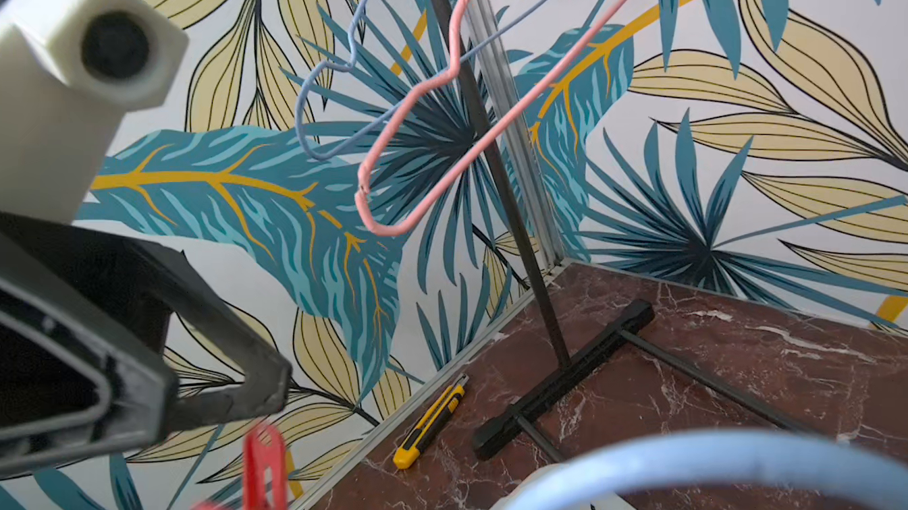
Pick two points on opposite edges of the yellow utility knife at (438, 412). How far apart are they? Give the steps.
Physical size ≈ 15.5 cm
Opposite edges: (397, 467), (467, 376)
Apparent size = √((467 - 397)² + (467 - 376)²) = 115 px
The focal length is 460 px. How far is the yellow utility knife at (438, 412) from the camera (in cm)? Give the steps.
Distance = focal length × physical size / apparent size = 460 × 15.5 / 115 = 62.0 cm
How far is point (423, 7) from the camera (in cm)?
67.1
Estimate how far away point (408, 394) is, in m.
0.791
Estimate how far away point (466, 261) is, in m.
0.811
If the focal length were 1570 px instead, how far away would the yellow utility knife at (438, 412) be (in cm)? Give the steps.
Distance = focal length × physical size / apparent size = 1570 × 15.5 / 115 = 211.6 cm
